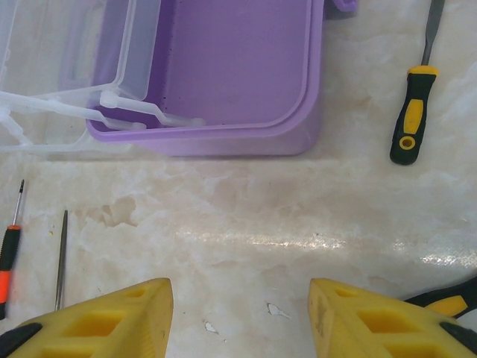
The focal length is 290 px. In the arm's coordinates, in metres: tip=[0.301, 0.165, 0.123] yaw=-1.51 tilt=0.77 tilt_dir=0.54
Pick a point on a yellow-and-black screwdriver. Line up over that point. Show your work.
Yellow-and-black screwdriver: at (414, 123)
Going straight down, the gripper lands at: (308, 268)
Error right in the picture: about 0.069 m
Error up in the picture: about 0.085 m
Picture right, in the arm's axes = (cos(yaw), sin(yaw)) = (cos(-1.51), sin(-1.51)) = (0.061, -0.998)
Picture up, in the arm's axes = (-sin(yaw), cos(yaw)) = (0.998, 0.061)
Move = error right * picture right + error up * picture up = 0.069 * (0.061, -0.998) + 0.085 * (0.998, 0.061) = (0.089, -0.064) m
Target = tip + move = (0.301, 0.165) + (0.089, -0.064) = (0.390, 0.101) m
Length of the move = sqrt(0.089^2 + (-0.064)^2) = 0.110 m
Lined up to begin with (within 0.02 m)? 0.110 >= 0.02, so no
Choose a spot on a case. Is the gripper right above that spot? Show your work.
Case: at (238, 67)
Going straight down, the gripper lands at: (308, 268)
Error right in the picture: about -0.048 m
Error up in the picture: about 0.157 m
Picture right, in the arm's axes = (cos(yaw), sin(yaw)) = (cos(-1.51), sin(-1.51)) = (0.061, -0.998)
Picture up, in the arm's axes = (-sin(yaw), cos(yaw)) = (0.998, 0.061)
Move = error right * picture right + error up * picture up = -0.048 * (0.061, -0.998) + 0.157 * (0.998, 0.061) = (0.154, 0.057) m
Target = tip + move = (0.301, 0.165) + (0.154, 0.057) = (0.455, 0.222) m
Length of the move = sqrt(0.154^2 + 0.057^2) = 0.164 m
Lined up (within 0.02 m)? 0.164 >= 0.02, so no
